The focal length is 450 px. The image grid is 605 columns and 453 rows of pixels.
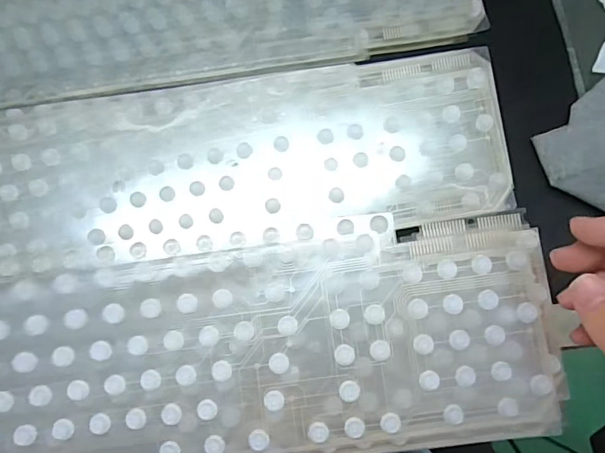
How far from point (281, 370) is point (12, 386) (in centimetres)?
14.1

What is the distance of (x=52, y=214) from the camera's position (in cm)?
28.5

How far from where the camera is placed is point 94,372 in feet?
0.775

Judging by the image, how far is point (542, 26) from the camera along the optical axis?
33.1cm

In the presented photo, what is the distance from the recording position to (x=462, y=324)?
239 millimetres

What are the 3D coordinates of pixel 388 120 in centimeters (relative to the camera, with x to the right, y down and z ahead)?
(5.4, -6.6, 29.0)

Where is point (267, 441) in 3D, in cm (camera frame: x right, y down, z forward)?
(-1.8, 11.4, 23.0)

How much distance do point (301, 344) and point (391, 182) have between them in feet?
0.377

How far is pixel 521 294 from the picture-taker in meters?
0.242

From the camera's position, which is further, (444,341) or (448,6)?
(448,6)

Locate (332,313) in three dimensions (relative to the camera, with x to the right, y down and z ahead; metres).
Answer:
(0.016, 0.048, 0.240)

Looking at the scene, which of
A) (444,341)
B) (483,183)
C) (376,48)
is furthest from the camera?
(376,48)

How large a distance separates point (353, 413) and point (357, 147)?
0.521 feet

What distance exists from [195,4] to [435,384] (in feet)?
0.979

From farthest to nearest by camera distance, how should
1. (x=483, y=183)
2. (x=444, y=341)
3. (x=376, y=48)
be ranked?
(x=376, y=48) > (x=483, y=183) > (x=444, y=341)

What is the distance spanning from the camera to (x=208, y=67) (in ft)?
1.042

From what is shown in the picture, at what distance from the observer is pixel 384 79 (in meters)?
0.295

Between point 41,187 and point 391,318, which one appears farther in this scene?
point 41,187

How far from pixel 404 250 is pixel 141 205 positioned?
165 millimetres

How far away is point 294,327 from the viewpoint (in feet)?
0.785

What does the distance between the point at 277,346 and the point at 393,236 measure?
9.0 centimetres

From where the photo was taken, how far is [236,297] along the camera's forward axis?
0.243 metres

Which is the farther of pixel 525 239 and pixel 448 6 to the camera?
pixel 448 6
